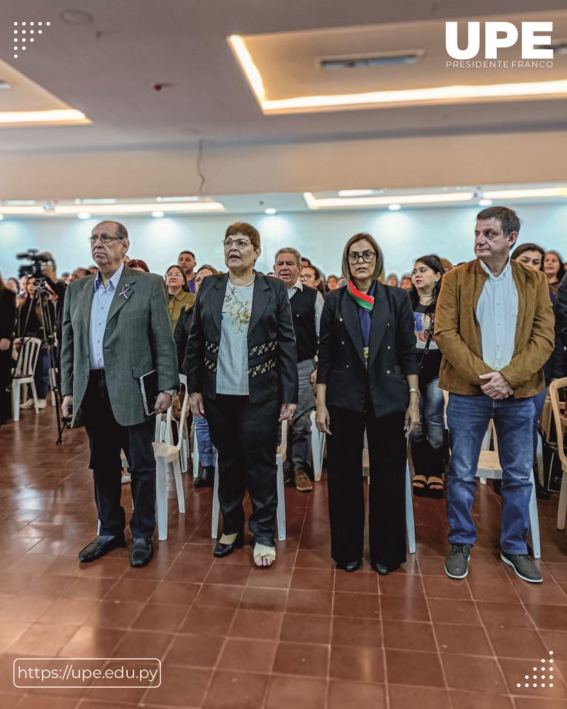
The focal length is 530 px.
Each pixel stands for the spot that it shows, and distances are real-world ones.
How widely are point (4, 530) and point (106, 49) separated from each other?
374cm

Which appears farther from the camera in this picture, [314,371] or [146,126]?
[146,126]

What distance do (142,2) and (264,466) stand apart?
3273 millimetres

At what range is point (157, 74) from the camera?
15.9ft

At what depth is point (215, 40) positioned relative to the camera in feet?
13.8

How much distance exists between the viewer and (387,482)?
2.49m

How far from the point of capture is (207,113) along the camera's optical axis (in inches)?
231

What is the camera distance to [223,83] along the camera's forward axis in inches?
198

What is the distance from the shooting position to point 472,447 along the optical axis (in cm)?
254

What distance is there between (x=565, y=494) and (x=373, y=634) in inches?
62.6

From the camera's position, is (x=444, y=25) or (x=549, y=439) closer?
(x=549, y=439)

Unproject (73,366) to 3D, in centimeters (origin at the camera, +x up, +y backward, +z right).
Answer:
(-6, -270, -107)

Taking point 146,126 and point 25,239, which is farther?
point 25,239

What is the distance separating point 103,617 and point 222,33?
4.05 m

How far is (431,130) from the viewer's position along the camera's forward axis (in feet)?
21.7

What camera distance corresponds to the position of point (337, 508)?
253 cm

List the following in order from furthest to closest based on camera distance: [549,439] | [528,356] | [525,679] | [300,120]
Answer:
[300,120], [549,439], [528,356], [525,679]

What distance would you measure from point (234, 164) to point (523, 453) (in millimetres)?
5904

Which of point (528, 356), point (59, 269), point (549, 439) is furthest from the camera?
point (59, 269)

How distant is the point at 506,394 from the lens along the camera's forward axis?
2379mm

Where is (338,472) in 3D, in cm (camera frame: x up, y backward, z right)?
(-56, -252, 26)

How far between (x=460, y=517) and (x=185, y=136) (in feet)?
19.5

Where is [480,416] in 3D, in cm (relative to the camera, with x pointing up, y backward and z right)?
(-30, -251, 93)
